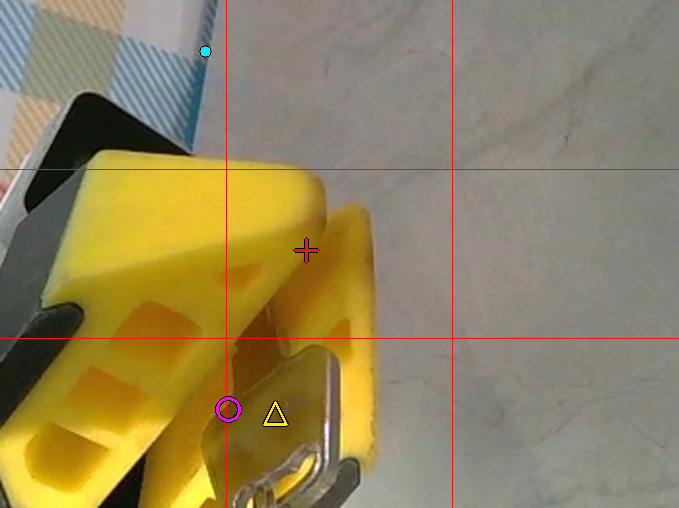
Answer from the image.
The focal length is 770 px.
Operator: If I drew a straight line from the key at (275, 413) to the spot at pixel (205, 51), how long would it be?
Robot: 76.5 cm
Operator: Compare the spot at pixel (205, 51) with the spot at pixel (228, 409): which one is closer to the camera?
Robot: The spot at pixel (228, 409)
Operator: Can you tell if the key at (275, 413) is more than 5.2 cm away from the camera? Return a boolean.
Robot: True
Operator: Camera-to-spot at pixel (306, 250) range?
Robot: 10.4 cm
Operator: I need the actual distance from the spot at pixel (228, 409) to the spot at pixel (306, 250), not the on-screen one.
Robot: 2.8 cm
